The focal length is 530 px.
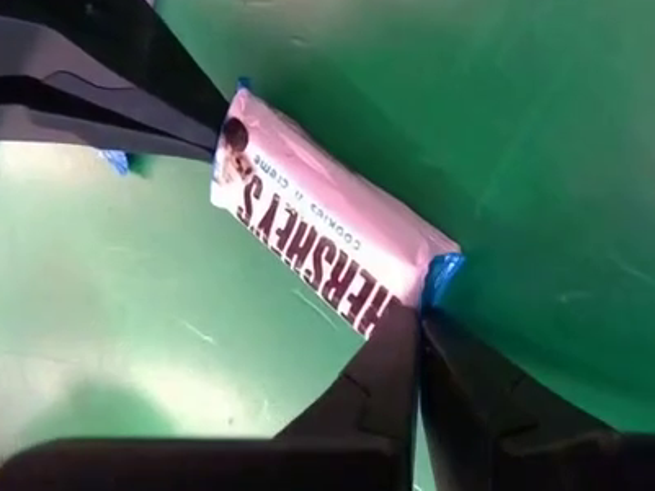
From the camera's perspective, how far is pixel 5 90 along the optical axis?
0.418ft

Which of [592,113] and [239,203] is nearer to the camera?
[592,113]

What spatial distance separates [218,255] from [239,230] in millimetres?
12

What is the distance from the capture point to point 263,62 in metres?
0.138

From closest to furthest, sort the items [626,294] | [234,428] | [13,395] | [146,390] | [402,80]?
[626,294], [402,80], [234,428], [146,390], [13,395]

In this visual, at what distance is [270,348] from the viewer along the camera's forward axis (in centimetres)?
14.1

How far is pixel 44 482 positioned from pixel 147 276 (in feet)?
0.504

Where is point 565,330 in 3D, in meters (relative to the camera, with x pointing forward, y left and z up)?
(0.087, -0.041, -0.014)

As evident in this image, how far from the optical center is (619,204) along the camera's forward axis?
7.9 cm

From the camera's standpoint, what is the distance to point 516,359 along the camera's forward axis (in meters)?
0.093

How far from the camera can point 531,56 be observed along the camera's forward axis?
0.088 metres

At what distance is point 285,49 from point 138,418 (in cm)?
13.9

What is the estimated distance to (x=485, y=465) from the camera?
0.203 ft

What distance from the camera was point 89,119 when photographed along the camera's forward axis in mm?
136

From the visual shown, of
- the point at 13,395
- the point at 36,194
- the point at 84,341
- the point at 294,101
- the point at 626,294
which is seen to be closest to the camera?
the point at 626,294

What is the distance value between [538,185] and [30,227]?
0.245 m

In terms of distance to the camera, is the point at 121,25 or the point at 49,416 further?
the point at 49,416

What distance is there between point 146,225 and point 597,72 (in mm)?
148

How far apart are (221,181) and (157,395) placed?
3.36 inches

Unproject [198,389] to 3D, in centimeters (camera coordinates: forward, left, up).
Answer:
(16.7, 3.9, -4.4)

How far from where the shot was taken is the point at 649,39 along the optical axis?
0.075 metres

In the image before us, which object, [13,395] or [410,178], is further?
[13,395]

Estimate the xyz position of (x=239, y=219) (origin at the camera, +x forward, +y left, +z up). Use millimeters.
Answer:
(138, 22, 7)
